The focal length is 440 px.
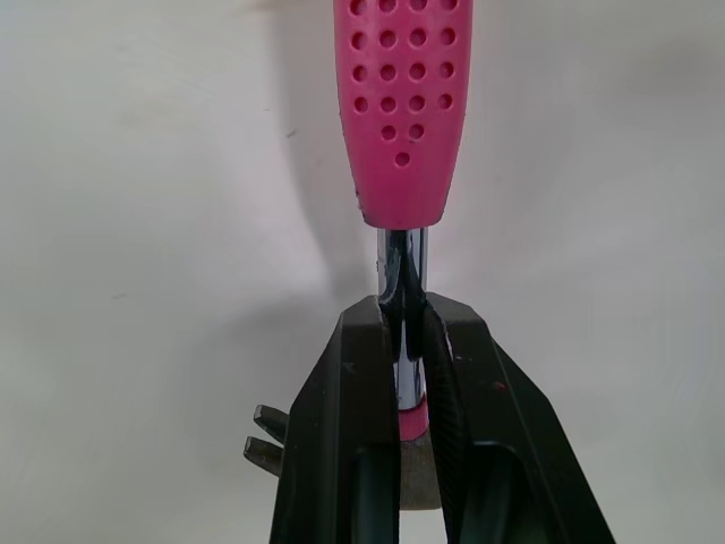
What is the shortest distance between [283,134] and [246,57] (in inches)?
0.65

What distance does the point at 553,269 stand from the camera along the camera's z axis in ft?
0.363

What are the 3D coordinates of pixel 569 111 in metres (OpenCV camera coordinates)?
(0.045, -0.035, 0.096)

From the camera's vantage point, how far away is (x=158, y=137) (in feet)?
0.310

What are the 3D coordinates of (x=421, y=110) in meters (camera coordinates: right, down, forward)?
(0.010, -0.026, 0.073)

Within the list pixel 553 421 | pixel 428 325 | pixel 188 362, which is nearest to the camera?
pixel 553 421

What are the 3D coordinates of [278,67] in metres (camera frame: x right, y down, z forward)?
(-0.017, -0.041, 0.089)

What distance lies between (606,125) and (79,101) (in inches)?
4.46

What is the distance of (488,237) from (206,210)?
0.067 meters

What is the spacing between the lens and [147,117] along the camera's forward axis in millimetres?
93

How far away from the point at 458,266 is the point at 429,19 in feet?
0.186

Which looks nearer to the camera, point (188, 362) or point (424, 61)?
point (424, 61)

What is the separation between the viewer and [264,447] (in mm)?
115

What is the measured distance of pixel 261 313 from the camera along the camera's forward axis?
113mm

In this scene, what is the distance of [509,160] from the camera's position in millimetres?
98

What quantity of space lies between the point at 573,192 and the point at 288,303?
7.4 centimetres

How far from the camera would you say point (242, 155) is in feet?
0.319

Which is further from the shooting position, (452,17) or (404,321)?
(404,321)

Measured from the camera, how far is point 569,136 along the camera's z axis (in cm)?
9.8

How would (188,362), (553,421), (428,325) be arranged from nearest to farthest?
(553,421) → (428,325) → (188,362)

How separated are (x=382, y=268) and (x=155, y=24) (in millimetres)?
66

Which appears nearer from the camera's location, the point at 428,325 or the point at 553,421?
the point at 553,421

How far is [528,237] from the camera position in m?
0.107
